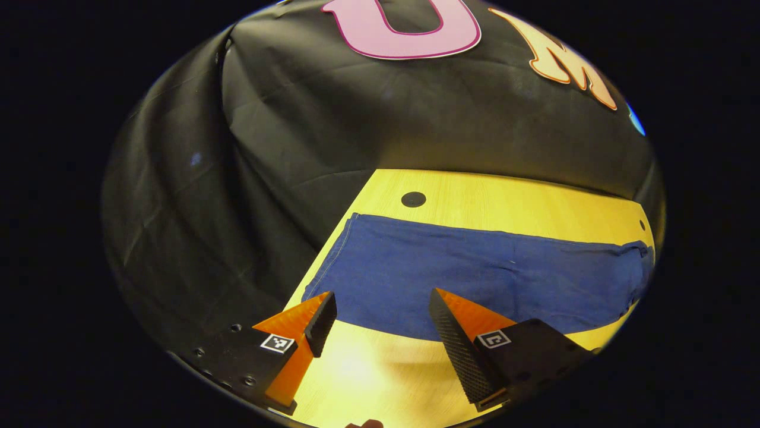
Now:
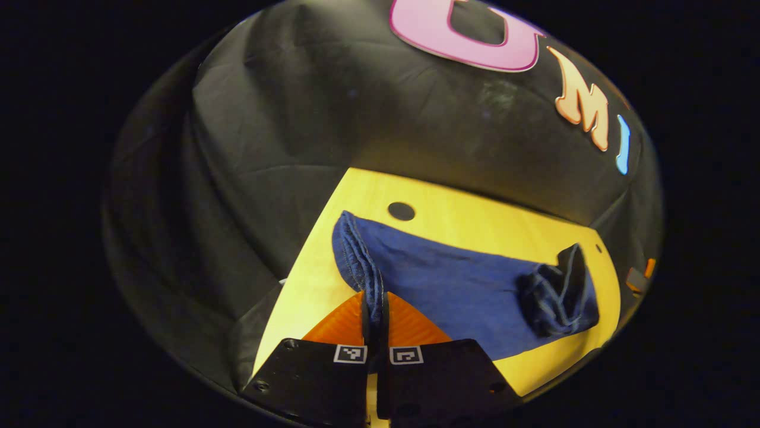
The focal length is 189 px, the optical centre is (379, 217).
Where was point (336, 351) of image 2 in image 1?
on the gripper
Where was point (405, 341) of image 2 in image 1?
on the gripper
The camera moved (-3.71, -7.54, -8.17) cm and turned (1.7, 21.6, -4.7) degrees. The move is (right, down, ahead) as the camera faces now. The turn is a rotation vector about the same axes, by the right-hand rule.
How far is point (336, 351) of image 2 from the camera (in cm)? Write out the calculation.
Same point in image 1: it moves with the camera, so can't triangulate
Depth ≈ 5.8 cm
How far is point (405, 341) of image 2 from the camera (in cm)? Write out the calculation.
Same point in image 1: it moves with the camera, so can't triangulate
Depth ≈ 7.2 cm
